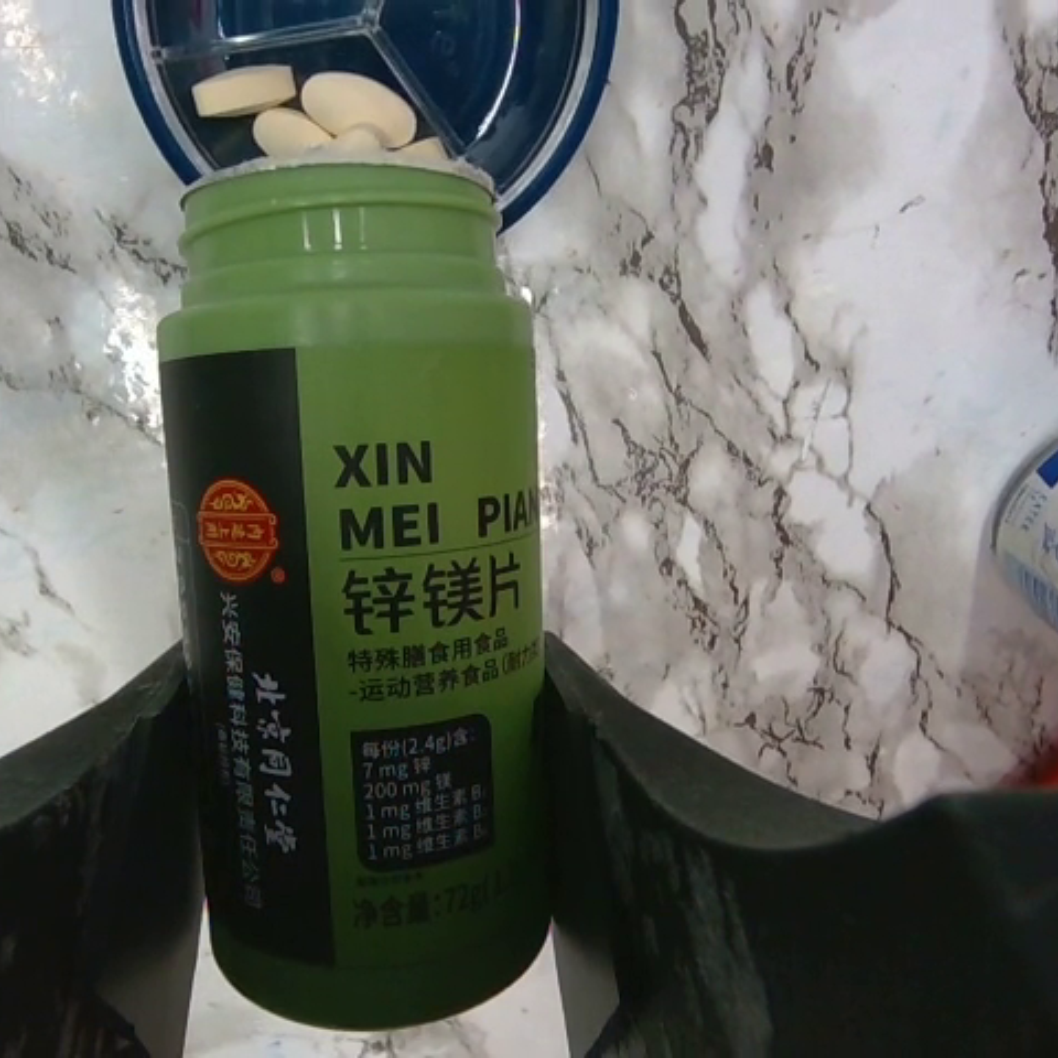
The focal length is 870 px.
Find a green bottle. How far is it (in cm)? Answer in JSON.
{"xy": [347, 347], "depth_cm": 9.2}
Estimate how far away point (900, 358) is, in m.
0.175
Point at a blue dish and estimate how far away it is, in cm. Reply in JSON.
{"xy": [503, 78], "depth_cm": 13.7}
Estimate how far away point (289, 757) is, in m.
0.100
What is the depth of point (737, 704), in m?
0.217
